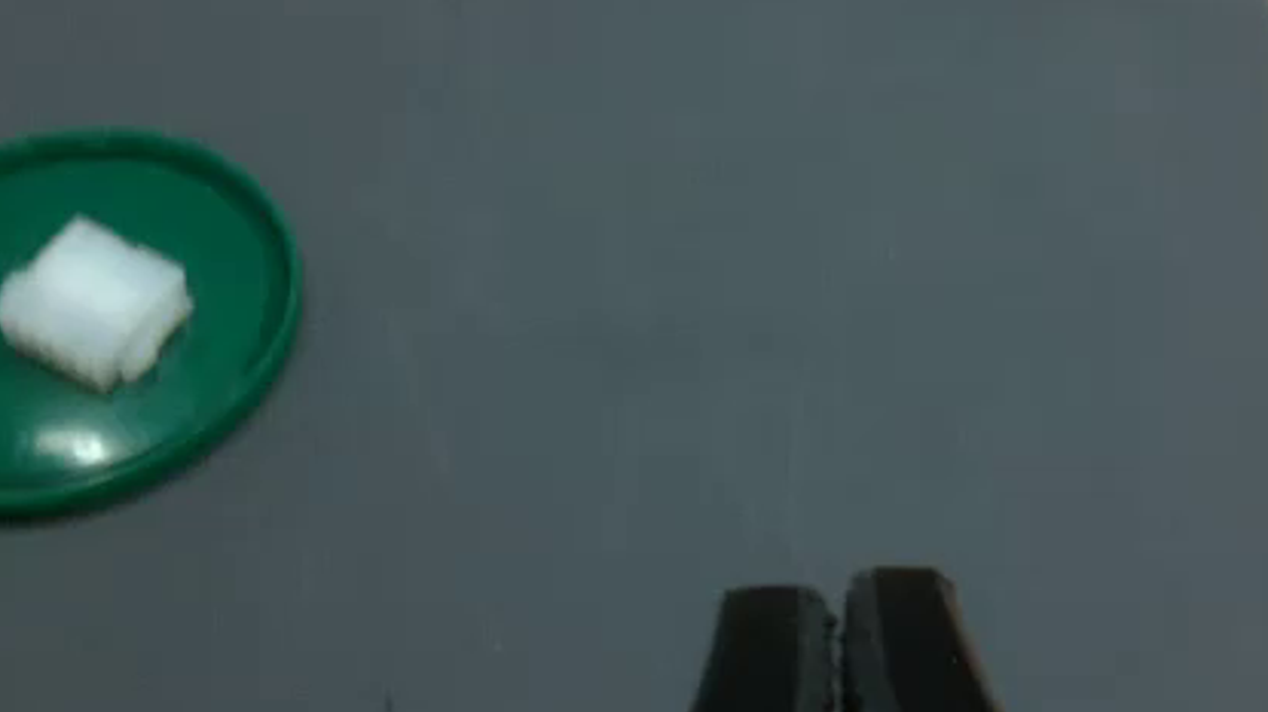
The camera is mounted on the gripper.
**Give me the width of the small white terminal, please. A rough figure will do.**
About 3 cm.

**What's the depth of the green lid in this frame? A rough figure will do.**
Looks like 34 cm.

